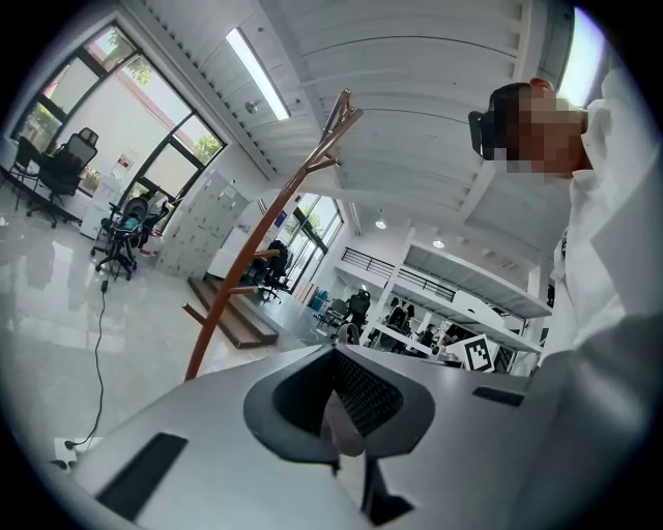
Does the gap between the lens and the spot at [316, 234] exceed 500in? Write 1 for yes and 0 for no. 0
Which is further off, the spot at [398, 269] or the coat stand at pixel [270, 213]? the spot at [398, 269]
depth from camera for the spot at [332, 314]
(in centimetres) 347cm
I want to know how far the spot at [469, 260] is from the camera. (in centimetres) 573cm
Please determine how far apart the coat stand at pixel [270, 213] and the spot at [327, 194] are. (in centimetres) 278cm
